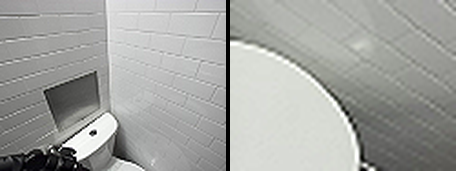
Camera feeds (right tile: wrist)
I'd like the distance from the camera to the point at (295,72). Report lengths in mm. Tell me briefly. The point at (295,72) lies at roughly 776 millimeters from the camera.
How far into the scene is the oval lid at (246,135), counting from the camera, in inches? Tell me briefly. In camera coordinates, the oval lid at (246,135) has a depth of 25.9 inches.
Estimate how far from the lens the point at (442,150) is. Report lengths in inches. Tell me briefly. The camera is separated from the point at (442,150) by 42.2 inches.
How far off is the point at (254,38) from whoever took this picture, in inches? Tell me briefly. From the viewpoint of this photo, the point at (254,38) is 30.5 inches away.
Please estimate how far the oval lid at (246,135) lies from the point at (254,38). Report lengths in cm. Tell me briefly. As the crow flies, the oval lid at (246,135) to the point at (254,38) is 24.1 centimeters.
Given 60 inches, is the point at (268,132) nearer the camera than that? Yes.
